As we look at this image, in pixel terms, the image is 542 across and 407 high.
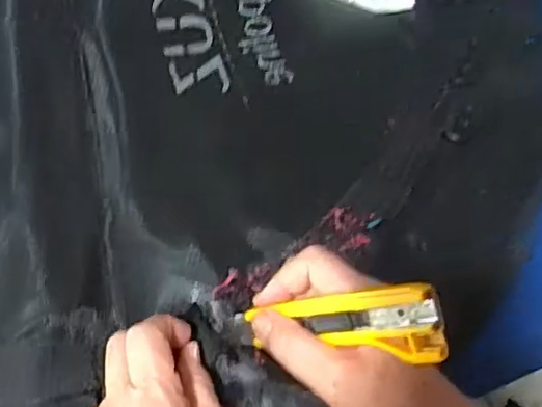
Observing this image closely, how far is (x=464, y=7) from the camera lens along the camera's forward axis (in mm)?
588

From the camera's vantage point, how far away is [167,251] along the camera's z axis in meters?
0.454

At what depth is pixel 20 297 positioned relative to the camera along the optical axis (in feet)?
1.406

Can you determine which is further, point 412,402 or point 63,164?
point 63,164

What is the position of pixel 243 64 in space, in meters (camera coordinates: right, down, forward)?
(-0.024, -0.121, 0.546)

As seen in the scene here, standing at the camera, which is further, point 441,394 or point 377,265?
point 377,265

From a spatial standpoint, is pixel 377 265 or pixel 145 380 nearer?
pixel 145 380

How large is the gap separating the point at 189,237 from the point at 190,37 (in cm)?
19.4

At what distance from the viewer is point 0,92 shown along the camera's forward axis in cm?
52.1

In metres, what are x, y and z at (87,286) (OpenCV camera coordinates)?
(-0.127, 0.057, 0.438)

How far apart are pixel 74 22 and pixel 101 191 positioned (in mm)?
184

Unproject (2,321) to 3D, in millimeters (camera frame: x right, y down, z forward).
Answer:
(-179, 79, 420)

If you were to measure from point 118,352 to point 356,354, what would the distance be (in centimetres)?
13.7

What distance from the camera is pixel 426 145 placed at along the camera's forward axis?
1.712 feet

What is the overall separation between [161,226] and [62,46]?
0.666 feet

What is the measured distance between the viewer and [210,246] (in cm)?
46.2

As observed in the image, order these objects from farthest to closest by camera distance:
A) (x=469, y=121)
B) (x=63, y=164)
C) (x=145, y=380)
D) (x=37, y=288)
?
1. (x=469, y=121)
2. (x=63, y=164)
3. (x=37, y=288)
4. (x=145, y=380)

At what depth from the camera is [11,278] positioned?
435mm

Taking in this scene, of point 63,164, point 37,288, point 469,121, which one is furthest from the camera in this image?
point 469,121

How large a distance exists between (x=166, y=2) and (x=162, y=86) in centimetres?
9.7

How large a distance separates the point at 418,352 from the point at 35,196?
298mm

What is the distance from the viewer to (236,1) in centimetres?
57.7

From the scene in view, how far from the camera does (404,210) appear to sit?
479 mm
